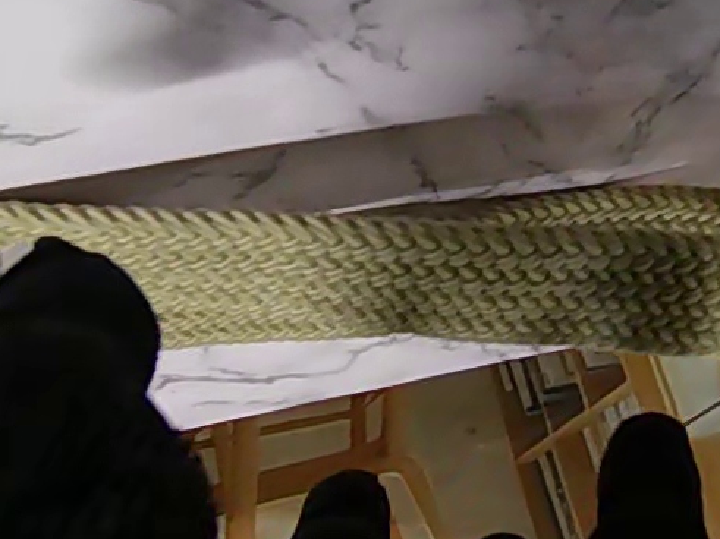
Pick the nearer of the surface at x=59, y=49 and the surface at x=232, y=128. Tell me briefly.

The surface at x=59, y=49 is in front.

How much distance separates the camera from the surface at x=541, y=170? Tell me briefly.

7.5 in from the camera.

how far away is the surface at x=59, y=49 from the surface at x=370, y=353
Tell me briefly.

Estimated: 7.4 in.

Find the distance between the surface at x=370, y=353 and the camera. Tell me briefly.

Maybe 11.7 in.

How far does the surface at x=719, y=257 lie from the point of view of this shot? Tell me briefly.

Depth: 6.2 in.

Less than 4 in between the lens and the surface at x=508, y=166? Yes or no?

no

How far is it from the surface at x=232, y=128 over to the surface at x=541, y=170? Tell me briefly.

Roughly 3.0 in.

